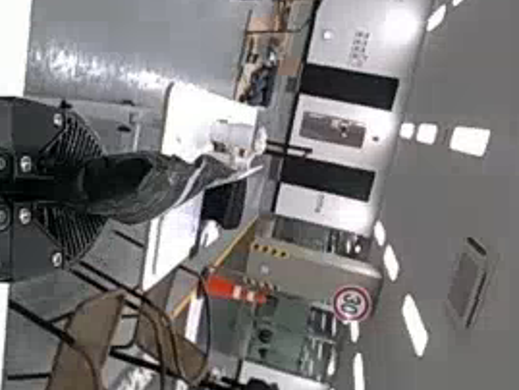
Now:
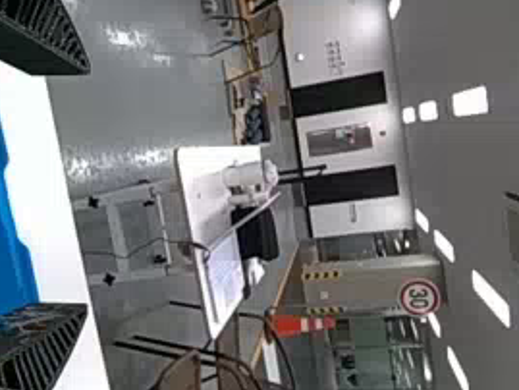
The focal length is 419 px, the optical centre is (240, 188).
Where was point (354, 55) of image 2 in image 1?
[378, 52]
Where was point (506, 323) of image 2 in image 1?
[418, 351]
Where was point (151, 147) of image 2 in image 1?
[148, 70]
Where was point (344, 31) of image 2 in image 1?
[378, 26]
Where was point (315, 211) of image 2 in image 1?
[285, 189]
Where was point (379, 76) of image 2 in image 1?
[393, 82]
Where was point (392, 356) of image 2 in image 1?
[305, 343]
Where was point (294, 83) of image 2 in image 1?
[311, 59]
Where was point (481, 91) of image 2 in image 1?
[485, 134]
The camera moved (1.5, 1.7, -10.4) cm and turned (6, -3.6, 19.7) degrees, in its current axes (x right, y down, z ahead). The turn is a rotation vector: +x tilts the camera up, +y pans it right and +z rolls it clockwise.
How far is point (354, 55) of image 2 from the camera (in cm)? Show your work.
In image 1: (378, 52)
Lens distortion: small
With the camera's turn undone = (378, 52) rotated by (-6, 3.6, -19.7) degrees = (356, 54)
Shift in x = 356 - 354 = 2 px, too small to triangulate
Estimated depth ~ 777.4 cm
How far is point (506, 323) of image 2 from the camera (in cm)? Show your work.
In image 1: (418, 351)
Lens distortion: small
With the camera's turn undone = (418, 351) rotated by (-6, 3.6, -19.7) degrees = (514, 328)
Shift in x = 514 - 506 = 8 px, too small to triangulate
Estimated depth ~ 447.3 cm
